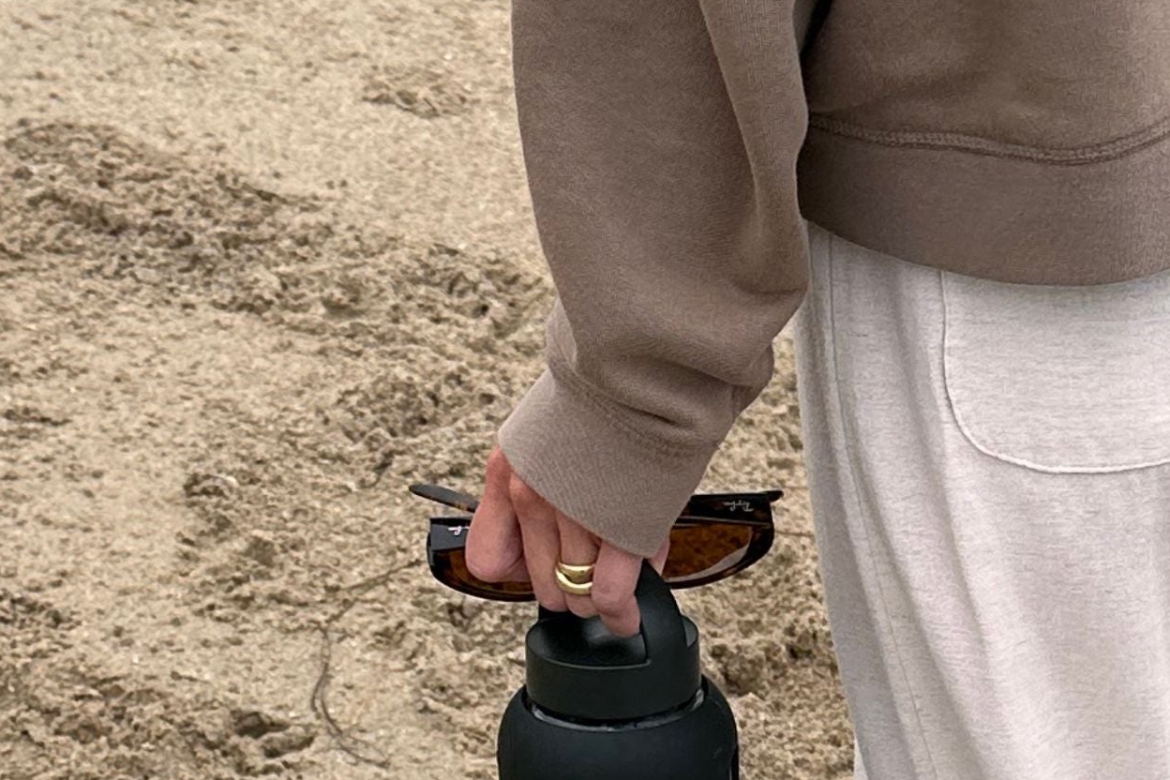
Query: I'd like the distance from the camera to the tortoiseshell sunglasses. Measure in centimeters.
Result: 154
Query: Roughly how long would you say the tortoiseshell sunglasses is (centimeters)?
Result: 14
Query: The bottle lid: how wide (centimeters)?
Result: 7
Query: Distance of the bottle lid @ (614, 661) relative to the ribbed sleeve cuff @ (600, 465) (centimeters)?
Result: 14
